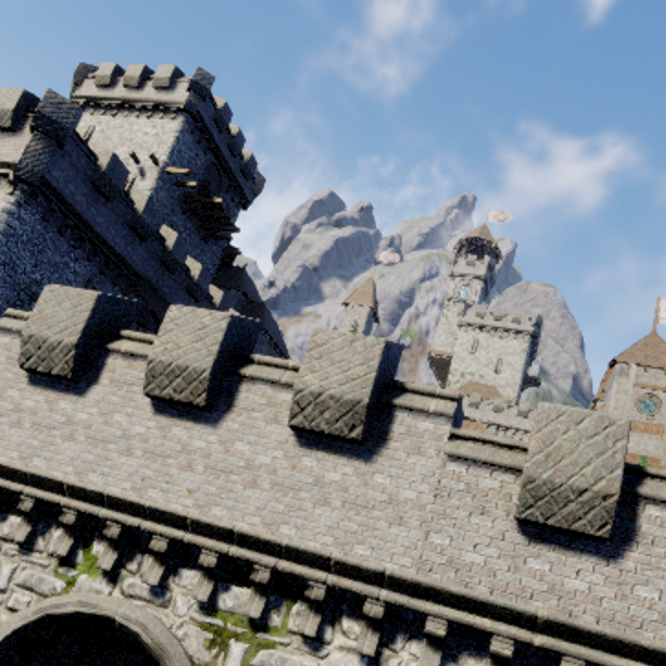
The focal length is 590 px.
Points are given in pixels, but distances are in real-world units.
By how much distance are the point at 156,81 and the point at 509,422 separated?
51254 mm

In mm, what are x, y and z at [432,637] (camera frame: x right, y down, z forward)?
(1511, 4656, 8297)

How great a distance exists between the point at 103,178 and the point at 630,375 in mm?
42539

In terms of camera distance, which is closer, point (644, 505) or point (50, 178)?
point (644, 505)

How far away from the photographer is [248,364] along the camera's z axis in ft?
36.8

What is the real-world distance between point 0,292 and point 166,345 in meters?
17.4

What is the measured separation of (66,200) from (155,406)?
19302 mm

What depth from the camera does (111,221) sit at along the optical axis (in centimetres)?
2991

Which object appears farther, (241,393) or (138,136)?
(138,136)

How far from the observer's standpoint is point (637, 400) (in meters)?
48.5

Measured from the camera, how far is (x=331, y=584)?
8.90m

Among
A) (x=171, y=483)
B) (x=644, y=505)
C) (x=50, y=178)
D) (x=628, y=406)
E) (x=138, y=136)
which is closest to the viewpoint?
(x=644, y=505)

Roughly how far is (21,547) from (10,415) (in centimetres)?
264

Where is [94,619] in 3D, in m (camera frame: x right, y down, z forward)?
(-4.21, 5.06, 9.88)

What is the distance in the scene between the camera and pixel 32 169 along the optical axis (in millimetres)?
25649

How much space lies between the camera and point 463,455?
9240 mm

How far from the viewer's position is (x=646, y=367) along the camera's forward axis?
49.1m

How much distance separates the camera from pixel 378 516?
30.0 feet

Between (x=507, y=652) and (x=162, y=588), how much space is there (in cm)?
597

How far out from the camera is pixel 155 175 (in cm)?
4238

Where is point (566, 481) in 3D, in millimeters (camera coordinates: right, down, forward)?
(3429, 2201, 8247)

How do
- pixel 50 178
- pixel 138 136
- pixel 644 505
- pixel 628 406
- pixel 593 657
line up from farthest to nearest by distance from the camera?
1. pixel 628 406
2. pixel 138 136
3. pixel 50 178
4. pixel 644 505
5. pixel 593 657
